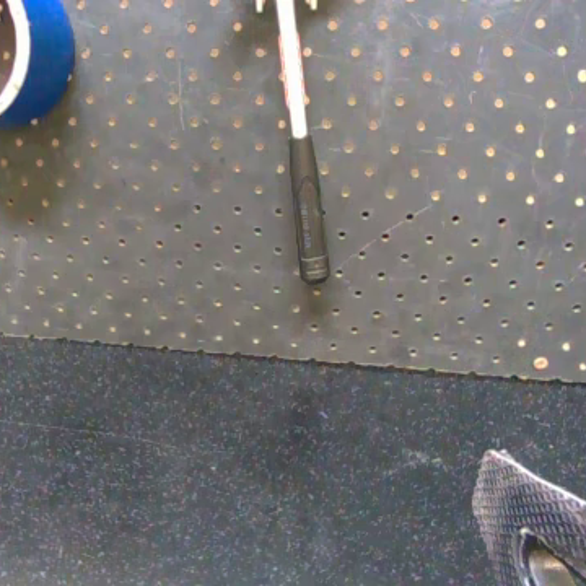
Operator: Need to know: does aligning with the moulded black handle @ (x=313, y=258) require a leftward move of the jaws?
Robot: No.
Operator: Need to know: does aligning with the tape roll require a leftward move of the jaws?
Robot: Yes.
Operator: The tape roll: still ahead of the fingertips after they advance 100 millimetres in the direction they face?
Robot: Yes.
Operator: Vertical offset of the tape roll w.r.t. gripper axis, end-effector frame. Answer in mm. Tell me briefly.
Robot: Should be 32 millimetres up.
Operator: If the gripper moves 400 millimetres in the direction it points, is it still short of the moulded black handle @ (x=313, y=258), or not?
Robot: No.
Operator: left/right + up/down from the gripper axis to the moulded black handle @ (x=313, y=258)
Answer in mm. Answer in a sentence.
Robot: It's 44 millimetres right and 56 millimetres down in the gripper's frame.
